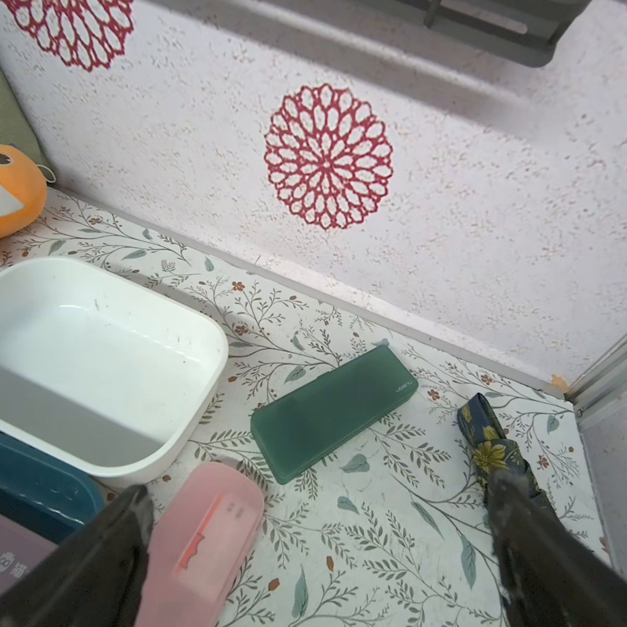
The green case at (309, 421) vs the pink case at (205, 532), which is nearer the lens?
The nearer one is the pink case.

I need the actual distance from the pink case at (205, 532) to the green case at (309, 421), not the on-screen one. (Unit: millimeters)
Somewhere around 132 millimeters.

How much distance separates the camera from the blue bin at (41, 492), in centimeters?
28.5 centimeters, roughly.

